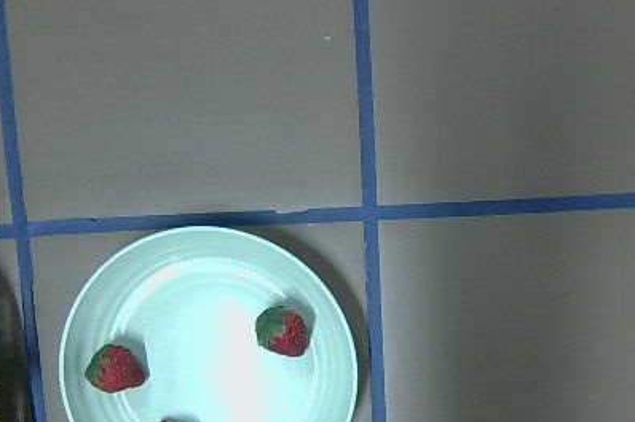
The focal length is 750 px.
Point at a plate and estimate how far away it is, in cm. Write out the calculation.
Pixel: (219, 373)
Edges: (60, 345), (356, 393)
Apparent span = sqrt((356 - 60)^2 + (393 - 345)^2) = 300 px
Physical span: about 19.9 cm
Distance = focal length * physical span / apparent span = 750 * 19.9 / 300 = 49.7 cm
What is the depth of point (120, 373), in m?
0.495
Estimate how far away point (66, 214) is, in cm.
50.8
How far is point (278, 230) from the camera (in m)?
0.505
